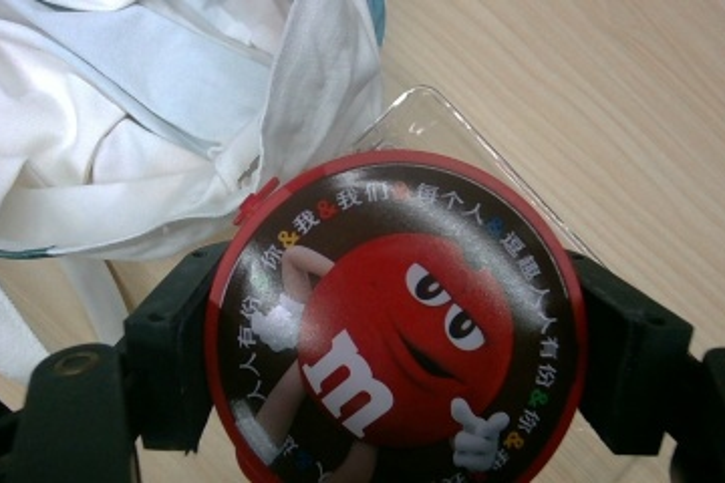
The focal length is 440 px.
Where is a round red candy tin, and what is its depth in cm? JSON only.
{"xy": [397, 316], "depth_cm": 6.9}
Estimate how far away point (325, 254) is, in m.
0.07
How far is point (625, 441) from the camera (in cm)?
6.9
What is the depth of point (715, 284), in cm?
27.8
